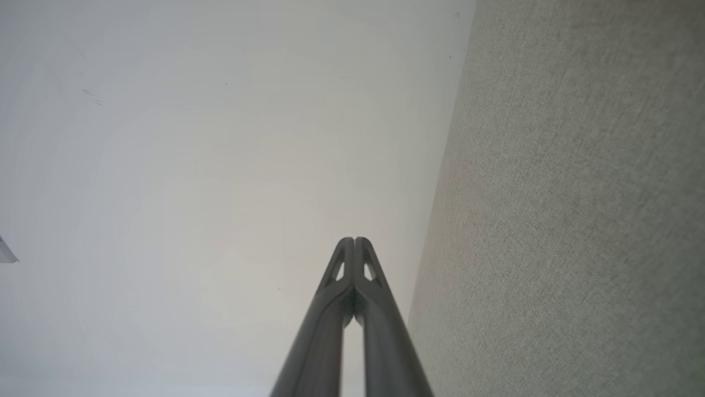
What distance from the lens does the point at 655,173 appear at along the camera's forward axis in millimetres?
104
